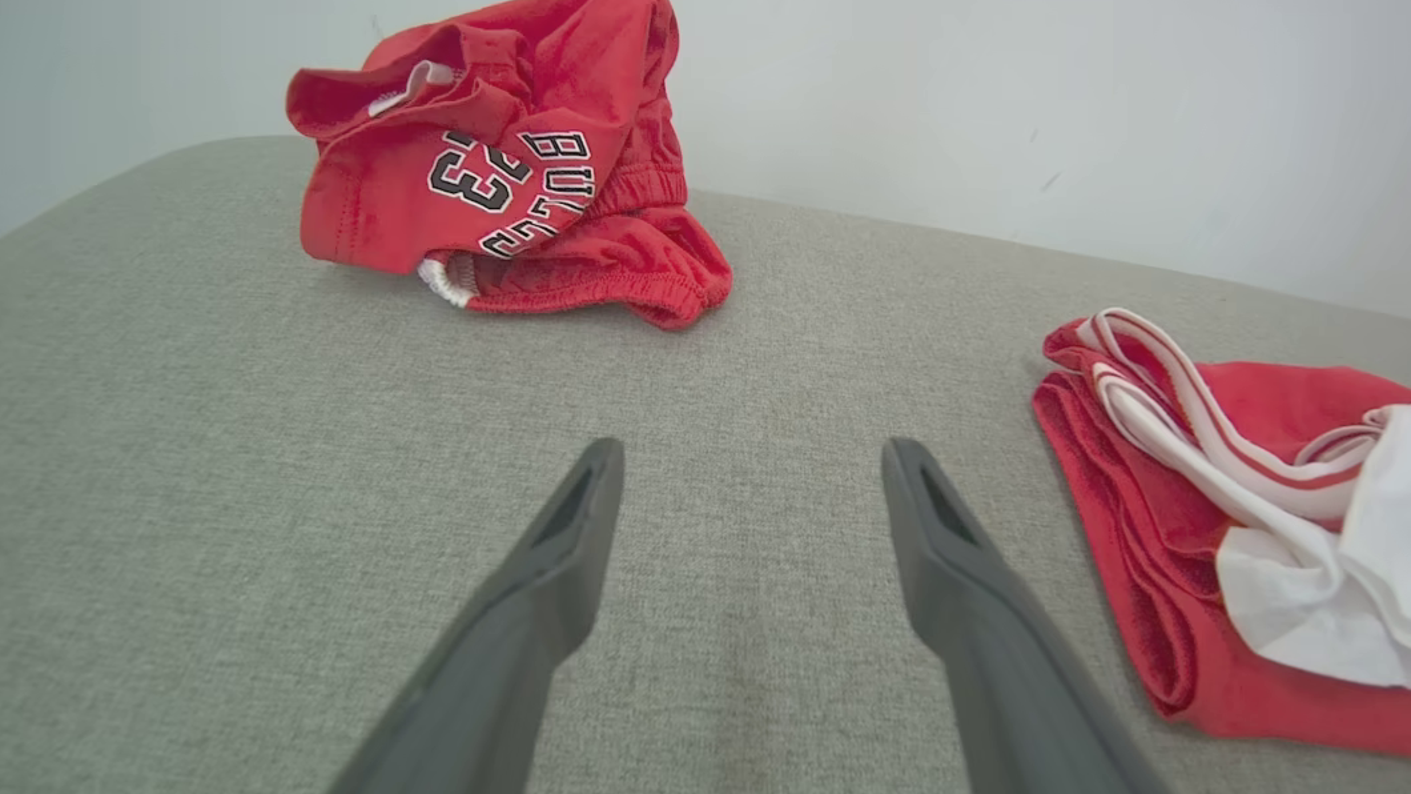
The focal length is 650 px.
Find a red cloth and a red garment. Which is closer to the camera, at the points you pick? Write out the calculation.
Red cloth: pixel (1222, 690), depth ≈ 16.3 cm
Red garment: pixel (495, 133), depth ≈ 23.1 cm
Compare the depths: 16.3 < 23.1
Answer: red cloth
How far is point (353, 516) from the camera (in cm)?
17.4
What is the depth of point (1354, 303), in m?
0.65
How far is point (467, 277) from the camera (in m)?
0.23
